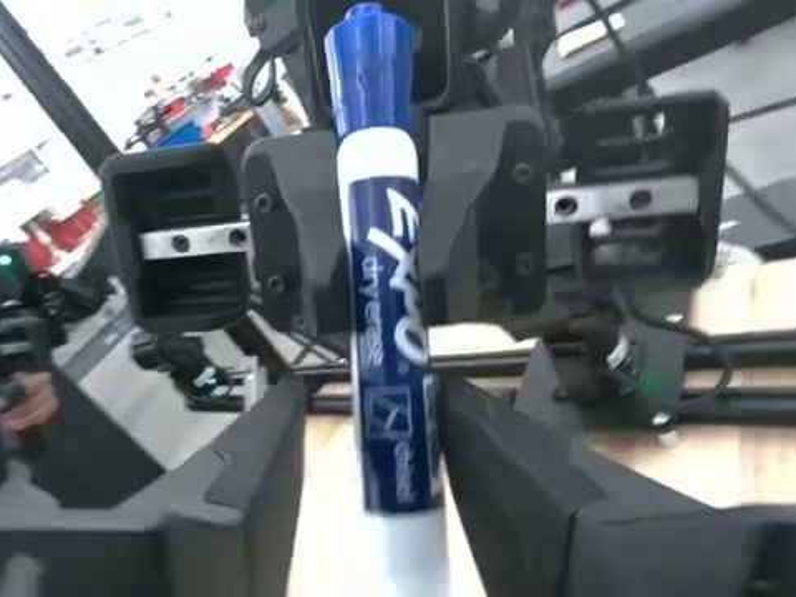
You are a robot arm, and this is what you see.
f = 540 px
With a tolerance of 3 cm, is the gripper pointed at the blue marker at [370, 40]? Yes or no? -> No
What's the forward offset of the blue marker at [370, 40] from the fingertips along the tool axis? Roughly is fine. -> About 3 cm
